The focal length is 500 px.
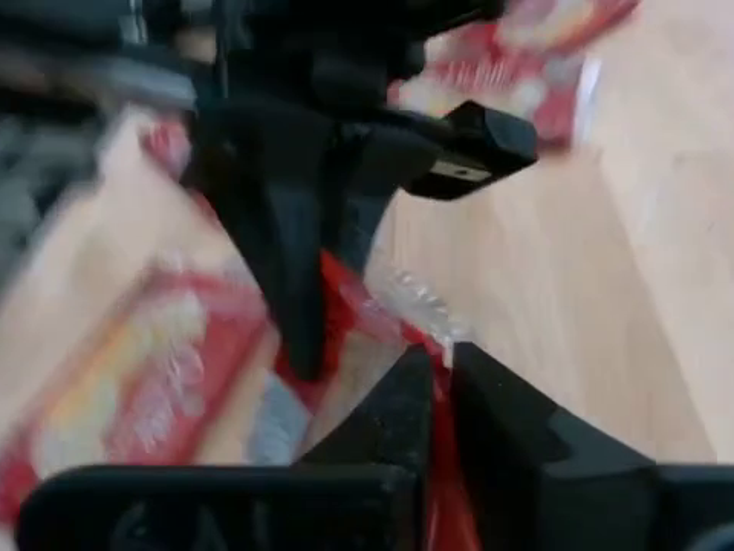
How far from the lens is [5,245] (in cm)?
39.0

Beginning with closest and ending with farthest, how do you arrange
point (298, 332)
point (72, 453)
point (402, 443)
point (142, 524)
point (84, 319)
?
point (142, 524) → point (402, 443) → point (298, 332) → point (72, 453) → point (84, 319)

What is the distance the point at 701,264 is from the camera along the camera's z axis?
25.9cm

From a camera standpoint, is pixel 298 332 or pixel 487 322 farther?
pixel 487 322

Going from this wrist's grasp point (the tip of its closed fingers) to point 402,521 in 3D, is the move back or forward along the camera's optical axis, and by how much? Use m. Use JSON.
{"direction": "back", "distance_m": 0.071}

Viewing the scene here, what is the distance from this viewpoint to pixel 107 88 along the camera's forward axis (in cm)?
13.0

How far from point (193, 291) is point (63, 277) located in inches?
4.55

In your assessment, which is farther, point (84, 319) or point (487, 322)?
point (84, 319)

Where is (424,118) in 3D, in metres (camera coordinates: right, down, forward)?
(0.020, -0.054, 0.171)

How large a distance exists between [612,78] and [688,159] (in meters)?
0.115

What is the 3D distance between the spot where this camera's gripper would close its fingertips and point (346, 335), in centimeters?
3.5

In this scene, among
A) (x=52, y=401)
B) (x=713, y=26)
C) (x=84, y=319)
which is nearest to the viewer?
(x=52, y=401)

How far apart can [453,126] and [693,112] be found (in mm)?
269

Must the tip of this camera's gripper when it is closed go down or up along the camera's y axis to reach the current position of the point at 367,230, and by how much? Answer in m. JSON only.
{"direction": "up", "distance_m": 0.034}

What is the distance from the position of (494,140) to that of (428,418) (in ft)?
0.438

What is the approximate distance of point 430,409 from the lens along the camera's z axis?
0.075 m

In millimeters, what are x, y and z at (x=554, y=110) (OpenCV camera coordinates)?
(140, -123, 363)

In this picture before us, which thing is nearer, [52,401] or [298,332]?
[298,332]

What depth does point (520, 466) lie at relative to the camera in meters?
0.062

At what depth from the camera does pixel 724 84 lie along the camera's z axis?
357mm

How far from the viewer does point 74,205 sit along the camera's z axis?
0.421 m

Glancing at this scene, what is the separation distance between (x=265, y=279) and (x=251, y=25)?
73 mm

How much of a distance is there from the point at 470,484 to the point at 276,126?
103 millimetres

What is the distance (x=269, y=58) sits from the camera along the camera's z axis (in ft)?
0.473

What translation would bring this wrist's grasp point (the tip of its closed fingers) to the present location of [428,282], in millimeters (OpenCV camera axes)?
(21, -15, 181)

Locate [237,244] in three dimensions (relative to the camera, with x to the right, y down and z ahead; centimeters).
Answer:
(-4.0, -1.0, 15.6)

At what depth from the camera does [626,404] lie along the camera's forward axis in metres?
0.218
